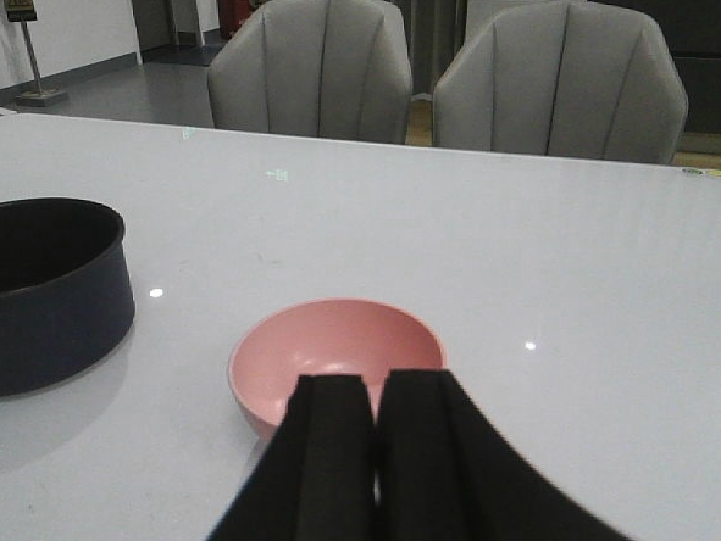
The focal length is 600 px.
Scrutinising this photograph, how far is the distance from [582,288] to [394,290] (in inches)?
6.81

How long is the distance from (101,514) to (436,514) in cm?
32.7

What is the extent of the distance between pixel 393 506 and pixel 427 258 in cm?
52.9

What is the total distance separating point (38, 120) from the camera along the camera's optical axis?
1.04 metres

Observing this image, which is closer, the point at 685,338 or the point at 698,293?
the point at 685,338

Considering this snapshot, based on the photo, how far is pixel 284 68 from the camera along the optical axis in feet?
4.55

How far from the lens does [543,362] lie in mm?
464

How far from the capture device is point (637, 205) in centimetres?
71.2

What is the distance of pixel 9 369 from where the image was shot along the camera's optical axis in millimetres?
415

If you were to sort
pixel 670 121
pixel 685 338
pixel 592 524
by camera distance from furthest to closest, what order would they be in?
pixel 670 121 → pixel 685 338 → pixel 592 524

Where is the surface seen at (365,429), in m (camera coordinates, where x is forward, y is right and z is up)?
(0.097, 0.001, -0.025)

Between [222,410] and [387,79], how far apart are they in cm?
99.3

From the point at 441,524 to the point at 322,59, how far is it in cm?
141.1

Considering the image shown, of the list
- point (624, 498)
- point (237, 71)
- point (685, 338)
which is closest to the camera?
point (624, 498)

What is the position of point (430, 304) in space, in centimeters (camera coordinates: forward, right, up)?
(53.5, 6.2, -3.0)

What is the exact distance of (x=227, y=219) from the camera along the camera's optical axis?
0.69 metres

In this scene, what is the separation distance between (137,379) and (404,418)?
392 millimetres

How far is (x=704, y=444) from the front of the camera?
1.287 ft

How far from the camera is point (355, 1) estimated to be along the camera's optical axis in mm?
1342

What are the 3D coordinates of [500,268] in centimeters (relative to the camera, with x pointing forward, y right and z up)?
(58.8, 13.7, 0.2)

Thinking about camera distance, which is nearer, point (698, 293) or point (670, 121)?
point (698, 293)

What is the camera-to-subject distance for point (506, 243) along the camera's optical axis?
2.086 ft
